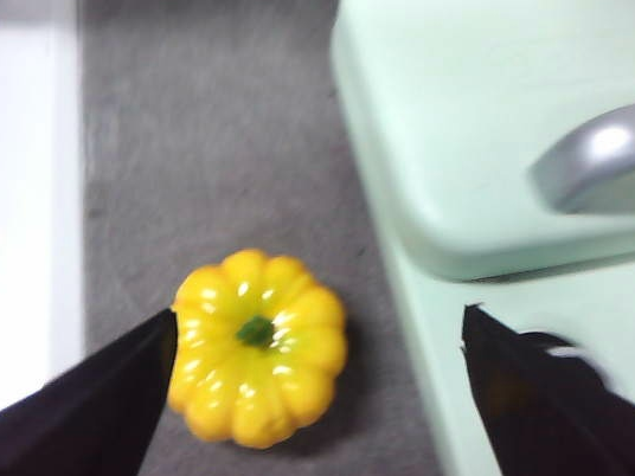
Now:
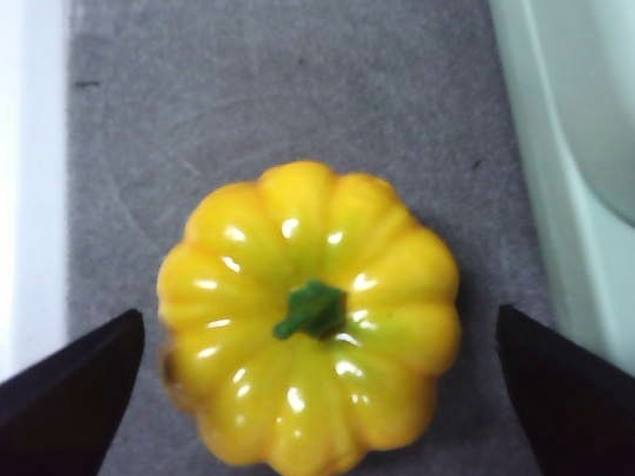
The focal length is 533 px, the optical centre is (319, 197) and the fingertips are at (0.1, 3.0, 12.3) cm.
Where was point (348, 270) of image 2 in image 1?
[279, 309]
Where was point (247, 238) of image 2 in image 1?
[216, 295]
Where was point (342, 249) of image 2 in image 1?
[275, 296]
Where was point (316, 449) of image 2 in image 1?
[262, 414]
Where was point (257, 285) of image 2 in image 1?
[223, 321]
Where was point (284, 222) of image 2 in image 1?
[238, 285]
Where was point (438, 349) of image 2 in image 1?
[334, 356]
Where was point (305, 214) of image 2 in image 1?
[250, 279]
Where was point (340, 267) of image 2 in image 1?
[274, 307]
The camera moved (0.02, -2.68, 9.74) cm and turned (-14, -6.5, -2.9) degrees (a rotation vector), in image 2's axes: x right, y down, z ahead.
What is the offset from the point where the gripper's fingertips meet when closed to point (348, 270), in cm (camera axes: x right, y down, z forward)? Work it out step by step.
In image 1: (279, 309)
Lens distortion: small
With the camera's turn undone = (279, 309) rotated by (14, 6.5, 2.9) degrees = (338, 176)
Disparity in y = 176 − 270 = -94 px
Pixels from centre = 176 − 197 = -21 px
Depth = (focal length × move down − pixels from centre × move ahead) / disparity = (533 × (-2.68) − (-21) × 9.74) / (-94) = (-1428.44 − (-204.54)) / (-94) = -1223.9 / (-94) = 13.0 cm
Right of the camera = (x − centre x) × depth / focal length = (348 − 319) × 13.0 / 533 = 0.7 cm
Down from the camera = (y − centre y) × depth / focal length = (270 − 197) × 13.0 / 533 = 1.8 cm
Offset = (right, down, depth) − fingertips = (0.7, 1.8, 13.0) − (0.1, 3.0, 12.3) = (0.6, -1.2, 0.7) cm
Between the fingers? maybe
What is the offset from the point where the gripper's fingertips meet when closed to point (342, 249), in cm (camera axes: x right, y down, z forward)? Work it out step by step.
In image 1: (275, 296)
Lens distortion: small
With the camera's turn undone = (275, 296) rotated by (14, 6.5, 2.9) degrees = (334, 164)
Disparity in y = 164 − 249 = -85 px
Pixels from centre = 164 − 197 = -33 px
Depth = (focal length × move down − pixels from centre × move ahead) / disparity = (533 × (-2.68) − (-33) × 9.74) / (-85) = (-1428.44 − (-321.42)) / (-85) = -1107.02 / (-85) = 13.0 cm
Right of the camera = (x − centre x) × depth / focal length = (342 − 319) × 13.0 / 533 = 0.6 cm
Down from the camera = (y − centre y) × depth / focal length = (249 − 197) × 13.0 / 533 = 1.3 cm
Offset = (right, down, depth) − fingertips = (0.6, 1.3, 13.0) − (0.1, 3.0, 12.3) = (0.5, -1.7, 0.7) cm
Between the fingers? maybe
